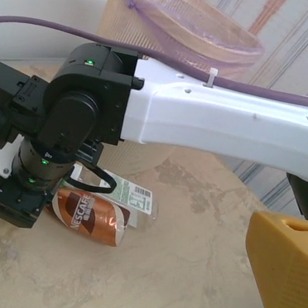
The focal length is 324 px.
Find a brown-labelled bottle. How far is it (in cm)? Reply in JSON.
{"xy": [89, 216], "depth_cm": 44.0}
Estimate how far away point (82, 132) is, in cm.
25.0
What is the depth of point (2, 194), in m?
0.351
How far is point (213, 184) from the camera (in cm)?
71.2
